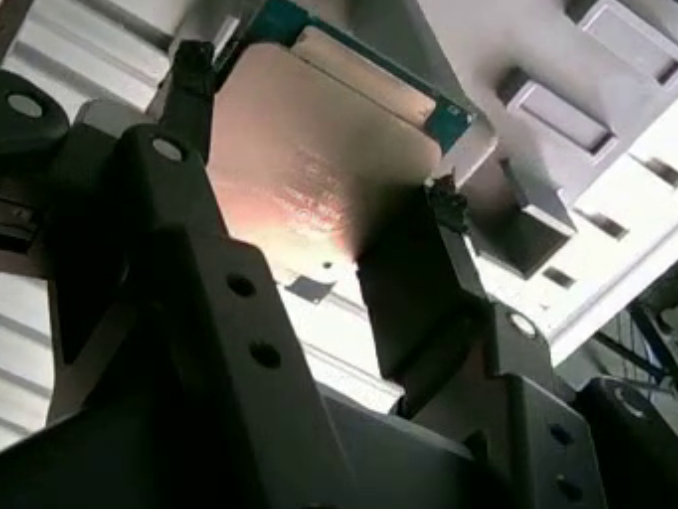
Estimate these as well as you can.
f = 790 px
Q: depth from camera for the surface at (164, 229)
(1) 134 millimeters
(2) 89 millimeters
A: 2
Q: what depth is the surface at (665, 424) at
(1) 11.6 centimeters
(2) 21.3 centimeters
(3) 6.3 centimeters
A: 1
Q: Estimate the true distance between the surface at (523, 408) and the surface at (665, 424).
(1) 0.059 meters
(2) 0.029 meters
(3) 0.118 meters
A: 2
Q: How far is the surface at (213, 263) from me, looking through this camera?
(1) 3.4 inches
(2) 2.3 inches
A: 1
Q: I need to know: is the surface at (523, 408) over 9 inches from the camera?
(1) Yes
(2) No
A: 2
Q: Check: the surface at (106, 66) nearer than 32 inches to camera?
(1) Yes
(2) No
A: 1
